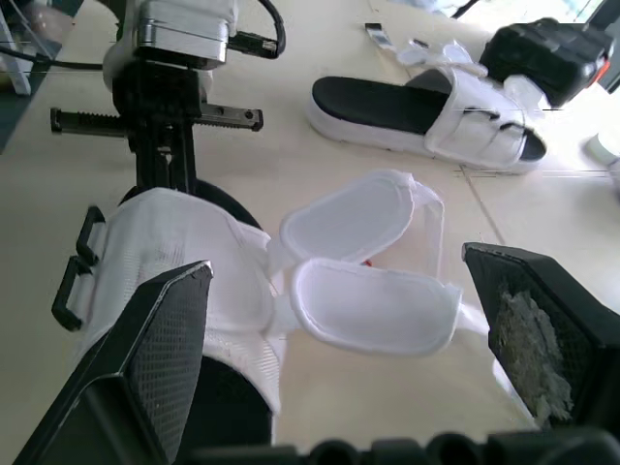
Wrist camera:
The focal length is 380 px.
Q1. i need the depth for pixel (79, 310)
(in centimetres)
A1. 14.5cm

Q2. Please give distance of pixel (102, 354) from pixel (79, 310). (in centimetres)
A2. 10.0cm

Q3. For this image, is pixel (287, 115) less than 80cm away from the camera? Reply YES or NO.
A3. YES

Q4. Using depth, how far is pixel (263, 316) from pixel (324, 114) (centimetres)?
A4. 22.9cm

